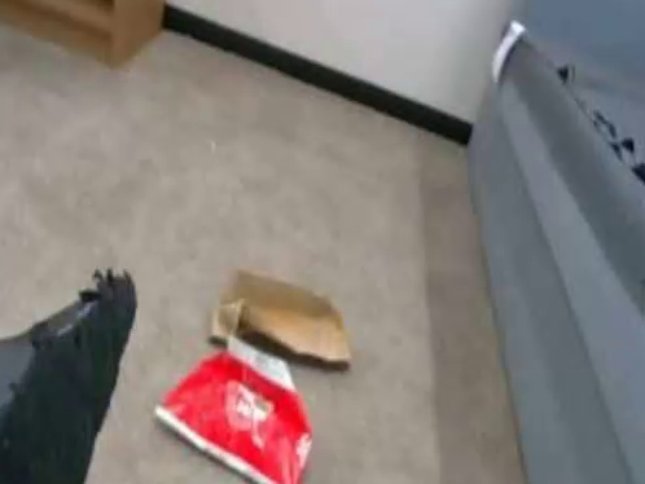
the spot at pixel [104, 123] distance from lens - 117.2 cm.
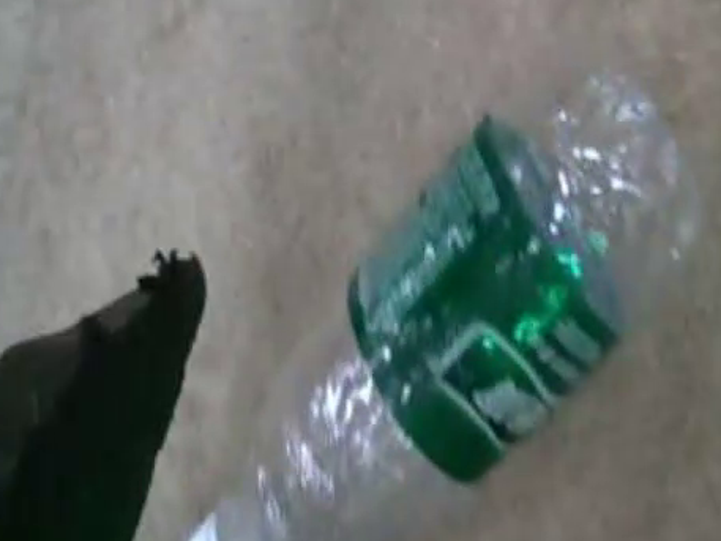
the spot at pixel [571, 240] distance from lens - 19.7 cm.
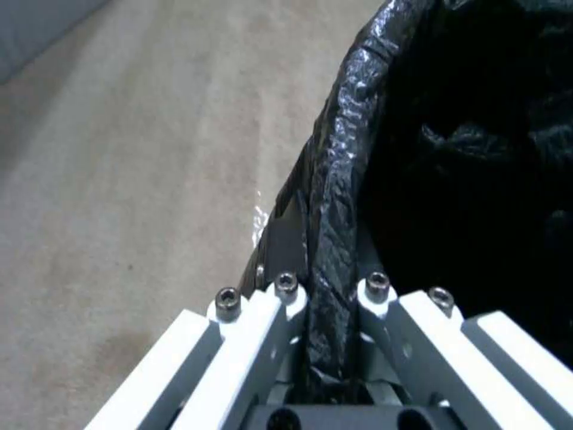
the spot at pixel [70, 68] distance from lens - 67.2 cm.
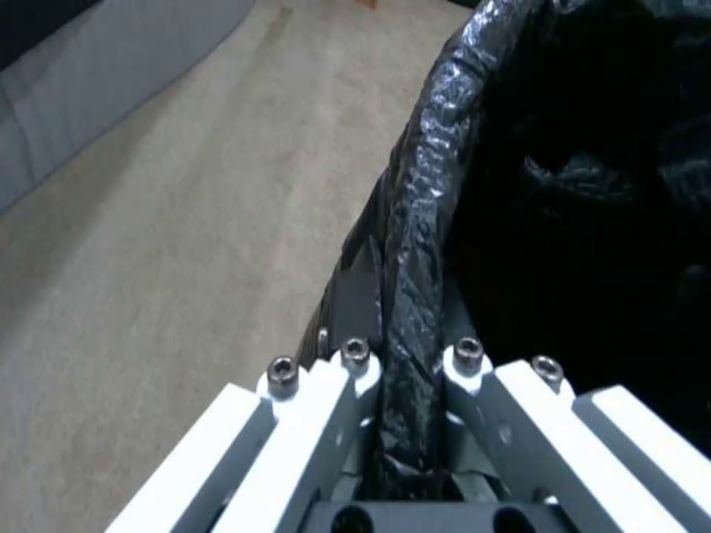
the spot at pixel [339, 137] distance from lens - 88.7 cm.
